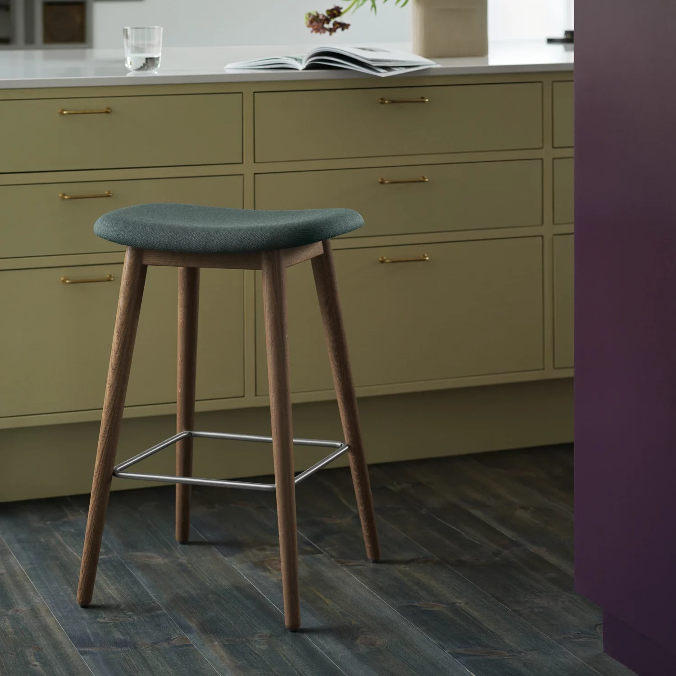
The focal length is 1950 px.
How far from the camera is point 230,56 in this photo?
5.43 meters

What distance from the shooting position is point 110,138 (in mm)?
4256

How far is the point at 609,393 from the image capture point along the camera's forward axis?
2.94 meters

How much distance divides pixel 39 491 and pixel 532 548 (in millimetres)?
1234

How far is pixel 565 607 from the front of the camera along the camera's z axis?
352 cm

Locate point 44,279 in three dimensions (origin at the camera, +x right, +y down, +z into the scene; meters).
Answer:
(-0.64, -0.13, 4.27)

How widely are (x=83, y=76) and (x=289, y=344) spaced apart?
856 millimetres

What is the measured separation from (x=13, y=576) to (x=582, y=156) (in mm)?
1495

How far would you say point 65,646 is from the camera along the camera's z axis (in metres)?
3.29

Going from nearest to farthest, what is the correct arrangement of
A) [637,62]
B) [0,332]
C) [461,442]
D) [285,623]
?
[637,62]
[285,623]
[0,332]
[461,442]

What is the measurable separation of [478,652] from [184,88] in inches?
63.9

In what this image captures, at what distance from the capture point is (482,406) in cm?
512

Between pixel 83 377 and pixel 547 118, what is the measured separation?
1330 millimetres

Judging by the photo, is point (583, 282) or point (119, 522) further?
point (119, 522)

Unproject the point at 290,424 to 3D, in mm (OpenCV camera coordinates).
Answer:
(-79, 146, 3285)

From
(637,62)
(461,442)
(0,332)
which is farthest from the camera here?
(461,442)

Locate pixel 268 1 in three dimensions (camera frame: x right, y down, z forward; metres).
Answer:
(-0.38, -1.86, 10.80)

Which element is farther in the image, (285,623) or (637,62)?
(285,623)

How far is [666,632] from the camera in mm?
2822

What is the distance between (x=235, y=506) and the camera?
4465 mm

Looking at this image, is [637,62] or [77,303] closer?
[637,62]

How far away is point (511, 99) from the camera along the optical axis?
187 inches

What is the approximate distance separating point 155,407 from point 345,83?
87cm
